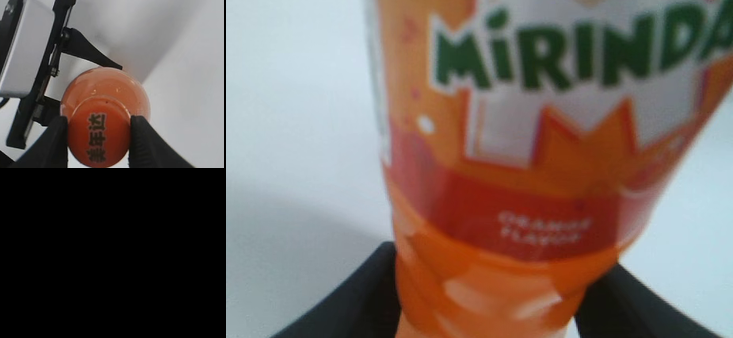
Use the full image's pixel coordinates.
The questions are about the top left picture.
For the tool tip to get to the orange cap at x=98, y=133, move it 0.1 centimeters left, 0.8 centimeters up and 0.9 centimeters back.
